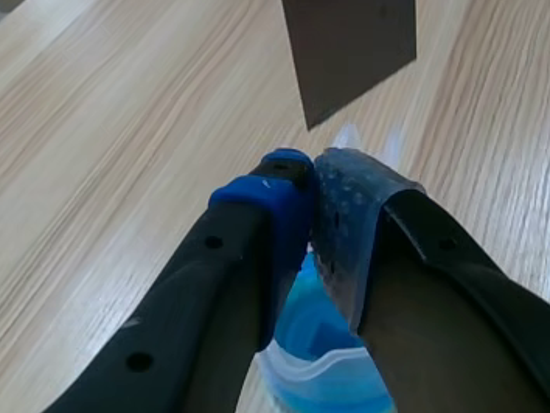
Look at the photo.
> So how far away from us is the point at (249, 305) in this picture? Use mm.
96 millimetres
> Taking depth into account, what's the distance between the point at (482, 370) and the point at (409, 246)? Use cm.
2.2 centimetres
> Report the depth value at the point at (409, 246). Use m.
0.093 metres
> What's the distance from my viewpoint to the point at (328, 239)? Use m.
0.122 metres
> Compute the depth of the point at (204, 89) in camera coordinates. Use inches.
18.1 inches
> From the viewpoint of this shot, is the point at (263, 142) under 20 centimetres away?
No
